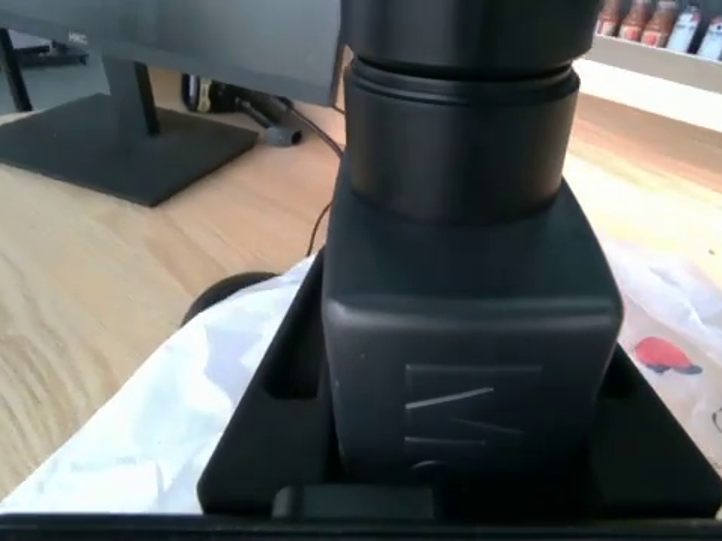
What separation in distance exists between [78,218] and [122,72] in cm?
17.2

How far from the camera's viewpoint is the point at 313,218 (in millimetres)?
462

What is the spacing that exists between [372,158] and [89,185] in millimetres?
475

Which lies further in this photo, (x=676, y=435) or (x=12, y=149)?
(x=12, y=149)

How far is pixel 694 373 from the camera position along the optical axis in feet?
0.747

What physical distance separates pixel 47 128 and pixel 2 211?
16.0 centimetres

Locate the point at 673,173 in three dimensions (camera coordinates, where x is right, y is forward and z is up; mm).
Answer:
(250, 377, 78)

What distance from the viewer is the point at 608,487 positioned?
64 millimetres

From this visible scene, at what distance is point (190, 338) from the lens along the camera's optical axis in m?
0.137

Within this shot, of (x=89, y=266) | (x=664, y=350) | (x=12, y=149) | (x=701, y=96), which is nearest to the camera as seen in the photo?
(x=664, y=350)

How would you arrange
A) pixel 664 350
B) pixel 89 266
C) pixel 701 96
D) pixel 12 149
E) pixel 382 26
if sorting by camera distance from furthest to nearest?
pixel 12 149, pixel 89 266, pixel 701 96, pixel 664 350, pixel 382 26

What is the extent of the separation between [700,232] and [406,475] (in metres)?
0.416

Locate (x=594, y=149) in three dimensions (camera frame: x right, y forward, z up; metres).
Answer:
(0.201, 0.410, 0.104)

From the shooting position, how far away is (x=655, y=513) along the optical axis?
0.204ft

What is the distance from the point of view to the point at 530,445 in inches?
2.66

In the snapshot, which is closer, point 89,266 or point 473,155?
point 473,155

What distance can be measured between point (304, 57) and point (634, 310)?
0.312 meters

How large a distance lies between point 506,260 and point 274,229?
39.5cm

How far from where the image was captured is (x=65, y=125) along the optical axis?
1.834 feet

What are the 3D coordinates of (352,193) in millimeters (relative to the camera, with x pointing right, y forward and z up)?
(-1, 75, 12)

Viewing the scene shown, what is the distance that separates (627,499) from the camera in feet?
0.206

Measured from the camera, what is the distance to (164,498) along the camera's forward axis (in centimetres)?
11.3
